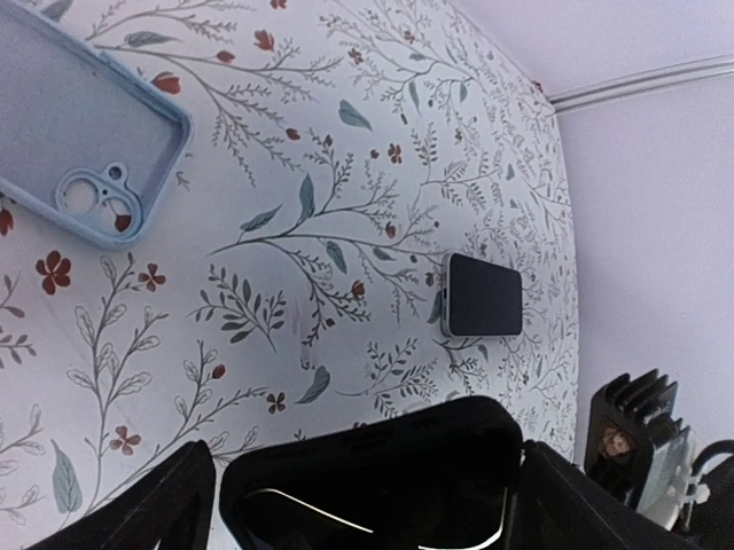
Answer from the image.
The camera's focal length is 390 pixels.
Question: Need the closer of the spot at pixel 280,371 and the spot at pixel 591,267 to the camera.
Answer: The spot at pixel 280,371

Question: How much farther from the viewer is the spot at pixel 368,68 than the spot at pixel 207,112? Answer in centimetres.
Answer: Around 9.1 centimetres

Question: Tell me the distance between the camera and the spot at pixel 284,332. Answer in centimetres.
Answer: Around 20.7 centimetres

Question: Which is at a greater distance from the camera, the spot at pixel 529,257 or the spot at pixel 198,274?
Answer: The spot at pixel 529,257

